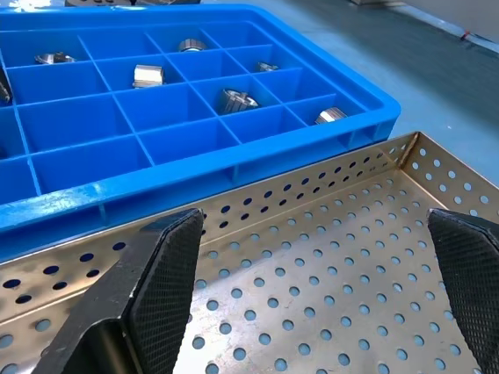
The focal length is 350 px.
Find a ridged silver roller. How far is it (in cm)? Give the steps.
Pixel: (235, 101)
Endpoints: (220, 101), (256, 101)
Size in pixels = 256 - 220 = 36 px
True size: about 3.0 cm
Depth = focal length * true size / size in pixels = 350 * 3.0 / 36 = 29.2 cm
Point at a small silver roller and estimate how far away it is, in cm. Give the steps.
Pixel: (190, 44)
Endpoints: (179, 45), (205, 45)
Size in pixels = 205 - 179 = 26 px
True size: about 2.4 cm
Depth = focal length * true size / size in pixels = 350 * 2.4 / 26 = 32.3 cm
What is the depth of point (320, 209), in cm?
25.0
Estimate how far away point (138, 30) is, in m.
0.31
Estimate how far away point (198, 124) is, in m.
0.23
